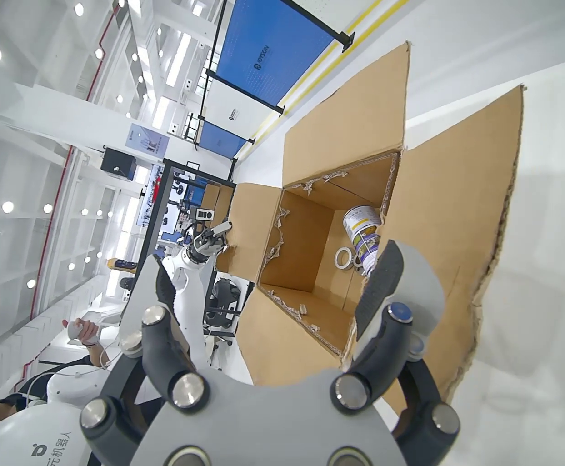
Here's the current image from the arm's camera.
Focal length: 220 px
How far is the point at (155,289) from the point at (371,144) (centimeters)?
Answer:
Approximately 27.6 cm
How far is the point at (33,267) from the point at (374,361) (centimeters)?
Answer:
Approximately 682.5 cm
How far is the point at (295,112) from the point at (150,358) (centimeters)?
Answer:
Approximately 309.0 cm
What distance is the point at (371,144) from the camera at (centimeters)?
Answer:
Approximately 27.1 cm
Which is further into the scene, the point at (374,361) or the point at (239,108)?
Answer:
The point at (239,108)
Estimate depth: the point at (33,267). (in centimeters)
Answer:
Approximately 431.2 cm
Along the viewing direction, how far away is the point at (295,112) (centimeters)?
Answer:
Approximately 274.3 cm
